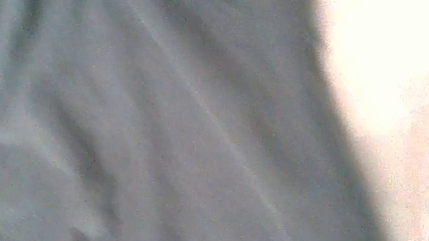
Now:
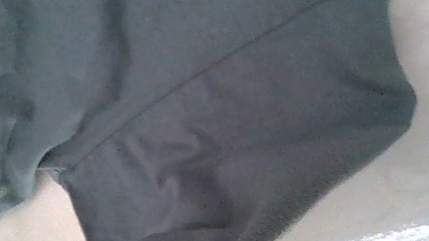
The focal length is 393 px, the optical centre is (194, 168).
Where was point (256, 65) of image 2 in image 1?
out of view
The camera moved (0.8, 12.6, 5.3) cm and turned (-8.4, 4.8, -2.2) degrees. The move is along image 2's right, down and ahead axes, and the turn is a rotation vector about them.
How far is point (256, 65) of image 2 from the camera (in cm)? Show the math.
In image 1: out of view, so can't triangulate
Depth ≈ 19.3 cm
